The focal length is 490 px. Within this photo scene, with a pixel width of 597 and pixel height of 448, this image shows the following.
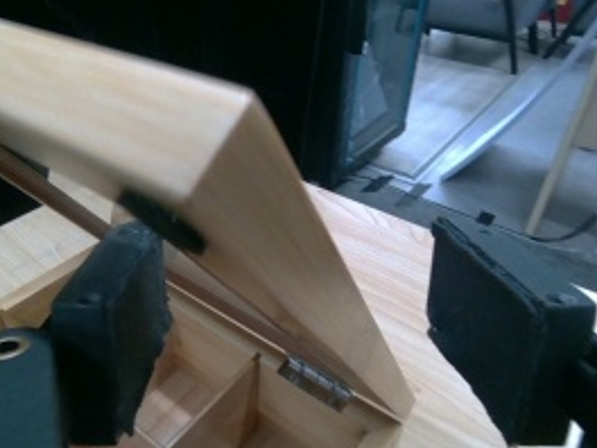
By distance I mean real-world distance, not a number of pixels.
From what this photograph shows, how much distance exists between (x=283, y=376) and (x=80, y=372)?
19.9cm

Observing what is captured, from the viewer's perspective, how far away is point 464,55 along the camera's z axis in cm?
321.5

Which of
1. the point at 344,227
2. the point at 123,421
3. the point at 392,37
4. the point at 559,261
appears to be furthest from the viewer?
the point at 392,37

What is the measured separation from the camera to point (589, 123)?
56.25 inches

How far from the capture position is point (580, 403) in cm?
7.2

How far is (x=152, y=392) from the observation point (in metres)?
0.320

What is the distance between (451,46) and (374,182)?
6.465 ft

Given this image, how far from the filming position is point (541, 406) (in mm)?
75

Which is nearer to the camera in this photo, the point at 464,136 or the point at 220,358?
the point at 220,358

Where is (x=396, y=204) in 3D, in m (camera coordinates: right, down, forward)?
(0.342, -0.068, 1.767)

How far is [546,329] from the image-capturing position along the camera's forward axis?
0.231ft

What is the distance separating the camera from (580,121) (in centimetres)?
144.0

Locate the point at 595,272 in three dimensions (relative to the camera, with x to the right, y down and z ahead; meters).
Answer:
(0.869, 0.143, 1.512)

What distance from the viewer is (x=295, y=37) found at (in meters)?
1.327

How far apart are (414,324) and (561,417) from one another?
1.056 ft

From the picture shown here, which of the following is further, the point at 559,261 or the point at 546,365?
the point at 559,261

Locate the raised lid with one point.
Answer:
(120, 121)

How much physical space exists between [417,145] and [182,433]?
80.53 inches
